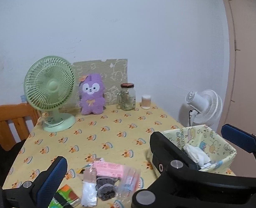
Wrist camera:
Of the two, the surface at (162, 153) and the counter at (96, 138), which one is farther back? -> The counter at (96, 138), it's more distant.
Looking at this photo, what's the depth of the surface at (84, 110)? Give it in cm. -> Roughly 65 centimetres.
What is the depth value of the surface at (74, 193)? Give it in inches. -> Its depth is about 8 inches.
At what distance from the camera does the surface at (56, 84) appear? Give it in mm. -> Roughly 410 millimetres.
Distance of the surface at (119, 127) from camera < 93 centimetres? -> Yes.
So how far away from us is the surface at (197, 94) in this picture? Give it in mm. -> 762 millimetres or so.
